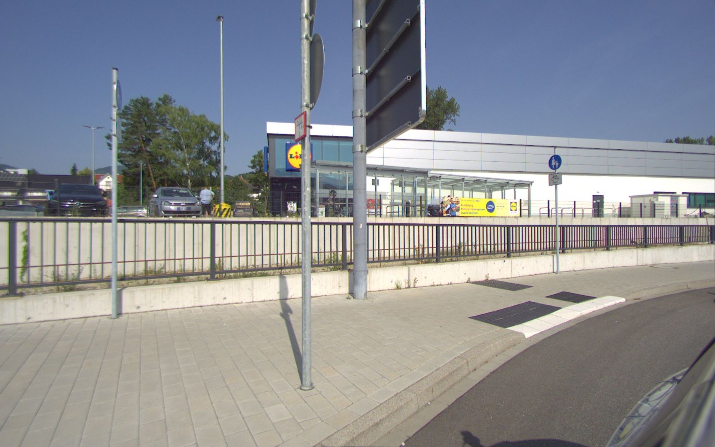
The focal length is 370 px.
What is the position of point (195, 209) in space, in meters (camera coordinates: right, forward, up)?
(-6.69, 15.73, 0.38)

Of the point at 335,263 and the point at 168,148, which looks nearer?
the point at 335,263

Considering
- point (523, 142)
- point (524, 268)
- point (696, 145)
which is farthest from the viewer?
point (696, 145)

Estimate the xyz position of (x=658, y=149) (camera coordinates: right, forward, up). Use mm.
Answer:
(27940, 33811, 6140)

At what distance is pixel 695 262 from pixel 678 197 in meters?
22.4

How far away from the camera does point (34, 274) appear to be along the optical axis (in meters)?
11.7

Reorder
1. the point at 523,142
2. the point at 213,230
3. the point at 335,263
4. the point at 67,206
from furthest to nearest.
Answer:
1. the point at 523,142
2. the point at 67,206
3. the point at 335,263
4. the point at 213,230

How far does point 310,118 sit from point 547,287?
7.02 meters

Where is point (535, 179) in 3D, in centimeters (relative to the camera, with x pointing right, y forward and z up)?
(1558, 3150, 322)

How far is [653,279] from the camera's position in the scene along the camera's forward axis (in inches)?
350

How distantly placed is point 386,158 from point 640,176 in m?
24.2

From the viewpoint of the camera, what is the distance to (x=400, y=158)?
28783mm

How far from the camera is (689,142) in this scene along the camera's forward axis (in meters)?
34.5

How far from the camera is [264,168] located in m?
28.0

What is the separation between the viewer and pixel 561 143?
31.7 meters

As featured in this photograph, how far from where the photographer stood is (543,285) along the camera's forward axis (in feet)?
27.1

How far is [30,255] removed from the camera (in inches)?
459

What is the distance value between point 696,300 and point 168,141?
76134 millimetres

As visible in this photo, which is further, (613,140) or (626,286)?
(613,140)

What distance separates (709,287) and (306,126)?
413 inches

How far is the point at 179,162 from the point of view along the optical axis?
6812 cm

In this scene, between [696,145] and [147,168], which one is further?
[147,168]

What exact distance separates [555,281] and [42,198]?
15225mm
